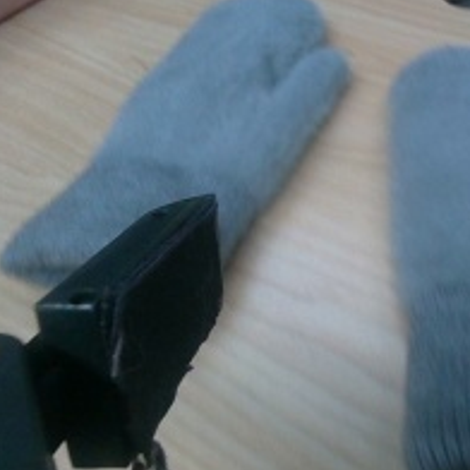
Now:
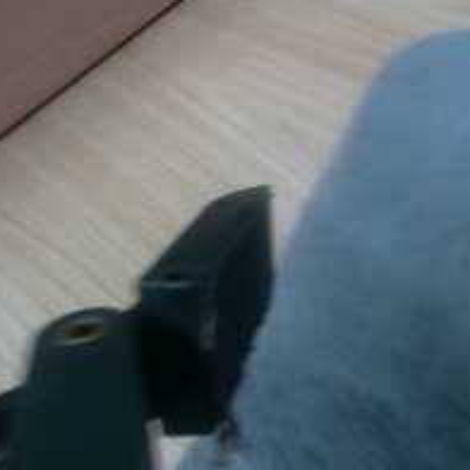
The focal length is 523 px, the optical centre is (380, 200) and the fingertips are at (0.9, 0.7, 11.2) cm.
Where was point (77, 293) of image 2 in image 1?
out of view
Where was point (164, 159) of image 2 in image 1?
[42, 83]
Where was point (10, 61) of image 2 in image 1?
out of view
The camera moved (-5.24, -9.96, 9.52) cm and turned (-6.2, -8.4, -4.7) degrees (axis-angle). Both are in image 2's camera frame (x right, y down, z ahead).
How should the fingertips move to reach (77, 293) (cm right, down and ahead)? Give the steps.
In image 1: out of view, so can't triangulate
Depth ≈ 19.3 cm
Right of the camera = (x − centre x) × depth ÷ focal length = (77 − 380) × 19.3 ÷ 523 = -11.2 cm
Down from the camera = (y − centre y) × depth ÷ focal length = (293 − 200) × 19.3 ÷ 523 = 3.4 cm
Offset = (right, down, depth) − fingertips = (-11.2, 3.4, 19.3) − (0.9, 0.7, 11.2) = (-12.1, 2.7, 8.1) cm
Between the fingers? no
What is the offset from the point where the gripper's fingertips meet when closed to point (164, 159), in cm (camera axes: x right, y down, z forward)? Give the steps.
In image 1: (42, 83)
Lens distortion: small
Corrected for the turn = (42, 83) rotated by (6.2, 8.4, 4.7) degrees = (145, 10)
Disparity in y = 10 − 159 = -149 px
Pixels from centre = 10 − 200 = -190 px
Depth = (focal length × move down − pixels from centre × move ahead) ÷ disparity = (523 × (-9.96) − (-190) × 9.52) ÷ (-149) = (-5209.08 − (-1808.8)) ÷ (-149) = -3400.28 ÷ (-149) = 22.8 cm
Right of the camera = (x − centre x) × depth ÷ focal length = (164 − 380) × 22.8 ÷ 523 = -9.4 cm
Down from the camera = (y − centre y) × depth ÷ focal length = (159 − 200) × 22.8 ÷ 523 = -1.8 cm
Offset = (right, down, depth) − fingertips = (-9.4, -1.8, 22.8) − (0.9, 0.7, 11.2) = (-10.3, -2.5, 11.6) cm
Between the fingers? no
